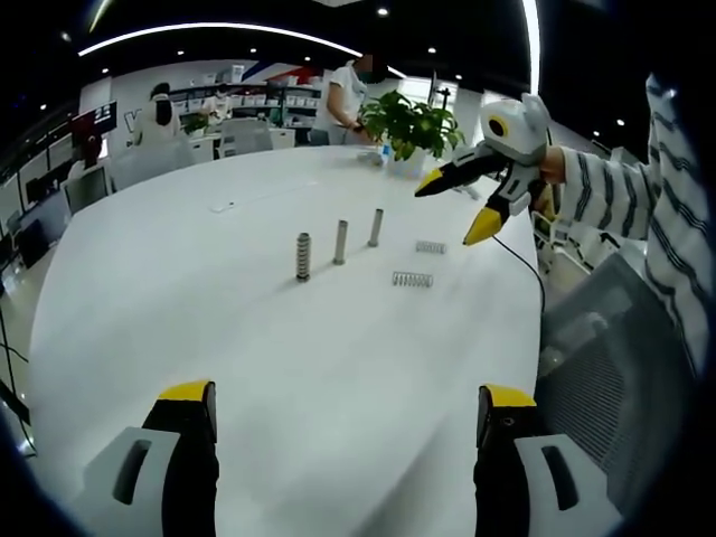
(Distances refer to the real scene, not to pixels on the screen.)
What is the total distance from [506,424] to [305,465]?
13.0 cm

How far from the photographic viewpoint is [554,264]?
3.255ft

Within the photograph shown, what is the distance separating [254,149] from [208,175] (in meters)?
1.911

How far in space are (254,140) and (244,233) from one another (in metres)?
2.401

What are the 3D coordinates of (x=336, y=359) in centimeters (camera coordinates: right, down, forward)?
(-1.3, 7.2, 19.8)

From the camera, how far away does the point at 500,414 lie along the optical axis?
0.219 feet

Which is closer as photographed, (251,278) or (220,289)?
(220,289)

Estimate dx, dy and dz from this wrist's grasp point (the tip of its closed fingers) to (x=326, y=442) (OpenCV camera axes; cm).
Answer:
(-2.2, 5.9, 2.3)

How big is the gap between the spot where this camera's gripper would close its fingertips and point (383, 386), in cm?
7.8

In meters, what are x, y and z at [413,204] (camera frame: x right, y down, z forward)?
(0.157, -0.186, 0.564)

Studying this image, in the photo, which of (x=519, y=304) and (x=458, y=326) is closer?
(x=458, y=326)

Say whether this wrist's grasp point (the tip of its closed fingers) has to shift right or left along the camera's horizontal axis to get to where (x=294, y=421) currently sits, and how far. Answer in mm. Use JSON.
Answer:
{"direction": "left", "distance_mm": 46}

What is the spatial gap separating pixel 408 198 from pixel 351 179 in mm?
190

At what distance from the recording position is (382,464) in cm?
12.8

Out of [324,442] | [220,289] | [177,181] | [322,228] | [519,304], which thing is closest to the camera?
[324,442]

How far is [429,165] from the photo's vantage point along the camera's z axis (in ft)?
4.115

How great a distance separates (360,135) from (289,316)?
161.7 centimetres

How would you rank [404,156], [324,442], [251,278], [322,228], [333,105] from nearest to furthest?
[324,442] < [251,278] < [322,228] < [404,156] < [333,105]

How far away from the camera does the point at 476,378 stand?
0.193m

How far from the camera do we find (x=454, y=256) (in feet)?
1.236

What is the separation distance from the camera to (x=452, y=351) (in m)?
0.218

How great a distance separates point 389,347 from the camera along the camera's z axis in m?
0.216

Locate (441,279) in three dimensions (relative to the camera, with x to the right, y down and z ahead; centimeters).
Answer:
(12.7, 0.2, 31.8)

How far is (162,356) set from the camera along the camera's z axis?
0.161 metres

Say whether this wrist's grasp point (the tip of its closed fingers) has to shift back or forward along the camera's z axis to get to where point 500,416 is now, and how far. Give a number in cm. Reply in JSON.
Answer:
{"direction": "back", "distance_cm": 5.0}

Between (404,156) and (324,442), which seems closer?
(324,442)

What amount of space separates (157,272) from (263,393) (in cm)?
23.7
